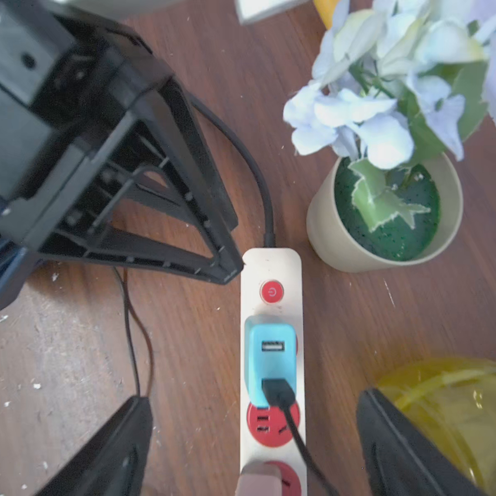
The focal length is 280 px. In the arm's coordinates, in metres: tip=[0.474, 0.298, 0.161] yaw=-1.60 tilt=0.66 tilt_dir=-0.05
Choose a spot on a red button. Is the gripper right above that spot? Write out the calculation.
Red button: pixel (272, 292)
Spot straight below the gripper: (238, 351)
Offset right in the image ≈ 0.024 m
Offset up in the image ≈ 0.043 m
Image right, in the arm's axes = (cos(yaw), sin(yaw)) = (cos(-1.60), sin(-1.60)) = (-0.029, -1.000)
Image up, in the arm's axes = (-sin(yaw), cos(yaw)) = (1.000, -0.029)
Move = offset right · image right + offset up · image up = 0.024 · (-0.029, -1.000) + 0.043 · (1.000, -0.029) = (0.042, -0.025) m
New position = tip + move = (0.474, 0.298) + (0.042, -0.025) = (0.516, 0.273) m
Distance to move = √(0.042² + (-0.025)²) = 0.049 m
Lined up (within 0.02 m)? 0.049 ≥ 0.02, so no
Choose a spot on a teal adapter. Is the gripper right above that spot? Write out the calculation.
Teal adapter: pixel (268, 356)
Spot straight below the gripper: (238, 351)
Offset right in the image ≈ 0.018 m
Offset up in the image ≈ 0.004 m
Image right, in the arm's axes = (cos(yaw), sin(yaw)) = (cos(-1.60), sin(-1.60)) = (-0.029, -1.000)
Image up, in the arm's axes = (-sin(yaw), cos(yaw)) = (1.000, -0.029)
Move = offset right · image right + offset up · image up = 0.018 · (-0.029, -1.000) + 0.004 · (1.000, -0.029) = (0.003, -0.018) m
New position = tip + move = (0.474, 0.298) + (0.003, -0.018) = (0.477, 0.280) m
Distance to move = √(0.003² + (-0.018)²) = 0.018 m
Lined up (within 0.02 m)? 0.018 < 0.02, so yes
